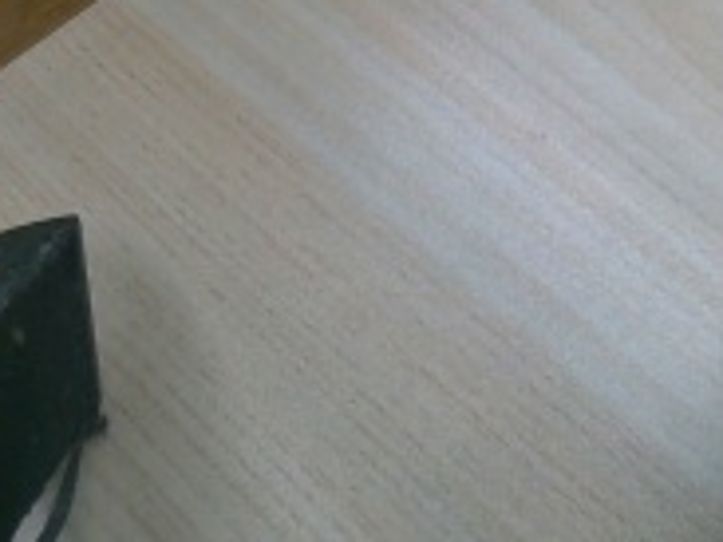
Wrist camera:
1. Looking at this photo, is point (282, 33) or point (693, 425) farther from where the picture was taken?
Farther: point (282, 33)
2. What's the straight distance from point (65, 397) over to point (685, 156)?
About 8.0 centimeters.
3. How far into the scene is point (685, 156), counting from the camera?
Close to 11.1 centimeters.
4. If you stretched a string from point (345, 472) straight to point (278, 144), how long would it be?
They're about 4.3 centimeters apart.
